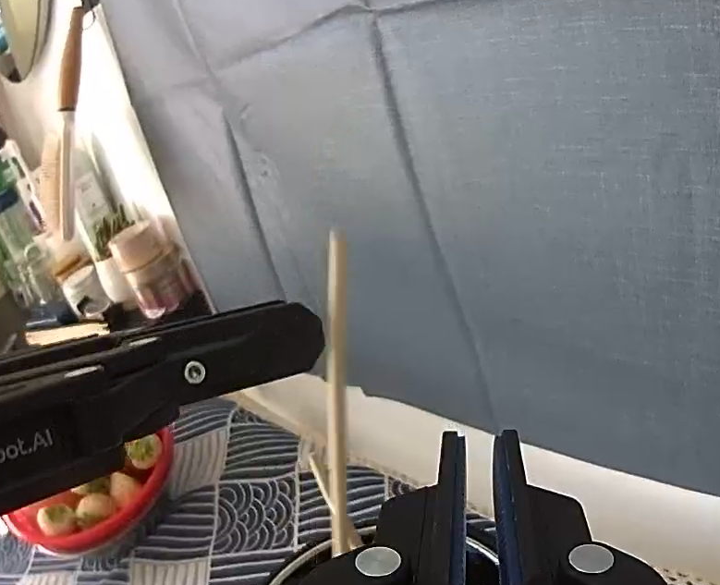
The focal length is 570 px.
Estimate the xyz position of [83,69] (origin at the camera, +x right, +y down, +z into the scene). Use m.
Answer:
(-0.351, -0.269, 0.606)

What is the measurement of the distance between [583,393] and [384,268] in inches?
6.23

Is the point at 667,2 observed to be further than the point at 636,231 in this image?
No

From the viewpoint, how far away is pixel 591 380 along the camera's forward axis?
12.49 inches

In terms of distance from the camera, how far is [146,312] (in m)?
0.655

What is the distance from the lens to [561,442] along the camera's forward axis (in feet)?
1.214

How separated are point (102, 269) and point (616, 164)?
0.625 meters

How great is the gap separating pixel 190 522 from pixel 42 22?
2.166 feet

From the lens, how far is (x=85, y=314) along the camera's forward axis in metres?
0.699

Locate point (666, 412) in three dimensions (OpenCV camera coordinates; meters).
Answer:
(0.174, 0.070, 0.287)

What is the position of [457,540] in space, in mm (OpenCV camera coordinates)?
(15, 40, 84)

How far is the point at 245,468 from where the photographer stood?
475mm

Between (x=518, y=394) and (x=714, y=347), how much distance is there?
0.498ft

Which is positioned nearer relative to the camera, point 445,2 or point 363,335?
point 445,2

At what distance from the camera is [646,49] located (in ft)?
0.647

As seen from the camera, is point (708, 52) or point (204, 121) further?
point (204, 121)

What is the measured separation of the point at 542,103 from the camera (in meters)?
0.246

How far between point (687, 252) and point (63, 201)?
1.817 ft

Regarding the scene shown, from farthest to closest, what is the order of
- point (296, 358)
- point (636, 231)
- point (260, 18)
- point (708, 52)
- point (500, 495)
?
point (260, 18), point (636, 231), point (708, 52), point (296, 358), point (500, 495)

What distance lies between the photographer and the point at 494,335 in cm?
35.7

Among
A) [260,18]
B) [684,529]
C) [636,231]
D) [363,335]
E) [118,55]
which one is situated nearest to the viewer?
[636,231]

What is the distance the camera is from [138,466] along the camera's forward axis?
421 mm

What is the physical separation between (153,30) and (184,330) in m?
0.432
